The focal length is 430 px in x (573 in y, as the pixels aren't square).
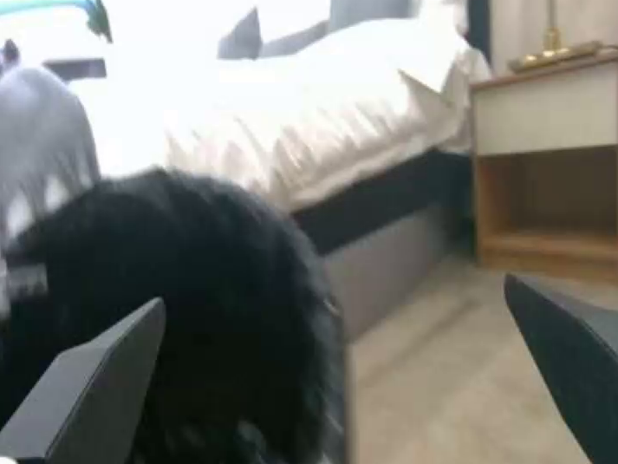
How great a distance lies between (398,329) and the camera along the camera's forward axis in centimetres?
112.0

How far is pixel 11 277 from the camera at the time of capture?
0.28 meters

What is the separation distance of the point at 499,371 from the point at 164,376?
734mm

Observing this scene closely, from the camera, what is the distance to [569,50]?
1132 millimetres

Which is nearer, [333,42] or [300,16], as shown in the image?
[333,42]

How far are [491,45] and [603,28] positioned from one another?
1.140ft

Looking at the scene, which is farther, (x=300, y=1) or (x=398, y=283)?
(x=300, y=1)

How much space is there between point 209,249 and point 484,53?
1481 millimetres

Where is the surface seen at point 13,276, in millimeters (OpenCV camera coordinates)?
(-203, 23, 287)

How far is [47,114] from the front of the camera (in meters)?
0.64

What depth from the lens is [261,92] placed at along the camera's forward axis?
2.903 feet

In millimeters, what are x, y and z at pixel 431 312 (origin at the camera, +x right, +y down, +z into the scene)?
(334, 166, 1166)

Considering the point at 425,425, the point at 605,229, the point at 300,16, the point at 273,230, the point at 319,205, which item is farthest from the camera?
the point at 300,16

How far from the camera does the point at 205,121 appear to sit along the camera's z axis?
0.80 meters

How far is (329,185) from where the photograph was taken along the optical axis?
1.00 metres

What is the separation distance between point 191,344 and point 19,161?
43.8 cm

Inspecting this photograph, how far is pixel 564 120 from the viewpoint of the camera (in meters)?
1.11

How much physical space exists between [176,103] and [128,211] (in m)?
0.48

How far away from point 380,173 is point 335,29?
23.00 inches

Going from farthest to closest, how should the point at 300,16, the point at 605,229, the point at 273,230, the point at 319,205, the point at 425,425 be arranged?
1. the point at 300,16
2. the point at 605,229
3. the point at 319,205
4. the point at 425,425
5. the point at 273,230

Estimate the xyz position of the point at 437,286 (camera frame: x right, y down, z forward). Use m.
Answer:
(0.393, 0.126, 1.311)

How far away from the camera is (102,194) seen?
32.0 cm

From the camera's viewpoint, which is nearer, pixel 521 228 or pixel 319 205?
pixel 319 205
